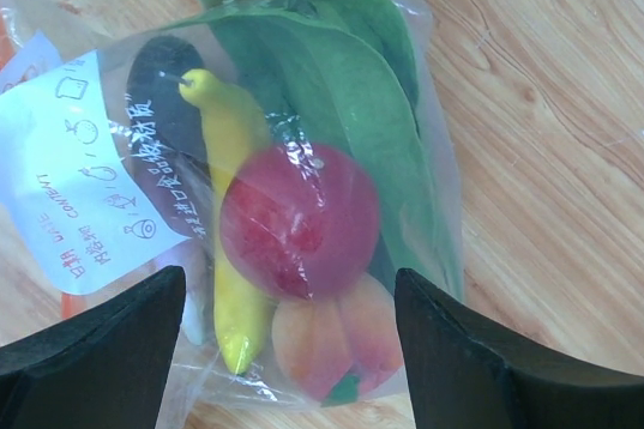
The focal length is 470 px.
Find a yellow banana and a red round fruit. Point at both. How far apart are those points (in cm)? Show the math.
Yellow banana: pixel (235, 131), depth: about 20.8 cm
Red round fruit: pixel (300, 209), depth: about 19.9 cm
Gap in the image plane: about 4.5 cm
Depth gap = 20.8 - 19.9 = 0.9 cm
Distance = sqrt(gap in the image plane^2 + depth gap^2) = sqrt(4.5^2 + 0.9^2) = 4.6 cm
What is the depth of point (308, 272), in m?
0.202
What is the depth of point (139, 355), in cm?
10.9
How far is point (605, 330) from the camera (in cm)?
31.1
